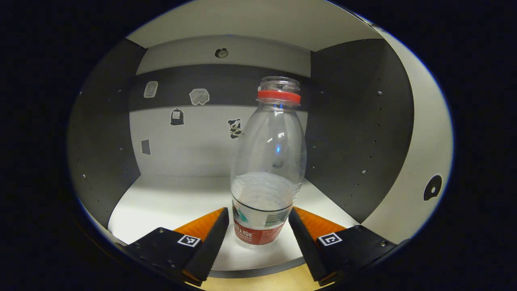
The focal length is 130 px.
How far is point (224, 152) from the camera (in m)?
0.318
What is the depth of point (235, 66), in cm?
24.9
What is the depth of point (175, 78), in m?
0.218
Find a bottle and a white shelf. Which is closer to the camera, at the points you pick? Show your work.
Bottle: pixel (267, 161), depth ~ 9.0 cm
White shelf: pixel (161, 202), depth ~ 19.5 cm
Depths: 9.0 < 19.5
Closer: bottle
